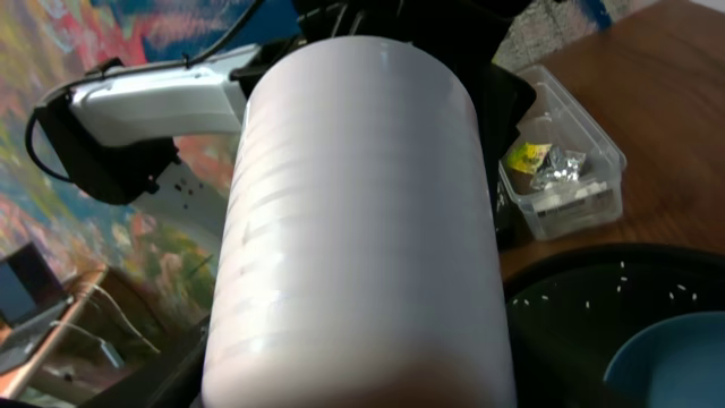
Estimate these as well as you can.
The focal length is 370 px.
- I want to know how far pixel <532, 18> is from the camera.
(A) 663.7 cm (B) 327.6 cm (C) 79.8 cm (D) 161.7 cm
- (C) 79.8 cm
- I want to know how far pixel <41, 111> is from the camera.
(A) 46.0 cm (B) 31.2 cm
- (B) 31.2 cm
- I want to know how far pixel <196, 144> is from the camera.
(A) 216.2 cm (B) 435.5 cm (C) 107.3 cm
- (C) 107.3 cm
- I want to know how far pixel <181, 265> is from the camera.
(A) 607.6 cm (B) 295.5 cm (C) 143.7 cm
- (C) 143.7 cm
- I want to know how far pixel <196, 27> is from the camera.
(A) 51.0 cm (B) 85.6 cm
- (B) 85.6 cm
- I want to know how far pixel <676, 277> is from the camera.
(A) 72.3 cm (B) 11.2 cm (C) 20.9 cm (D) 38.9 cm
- (D) 38.9 cm
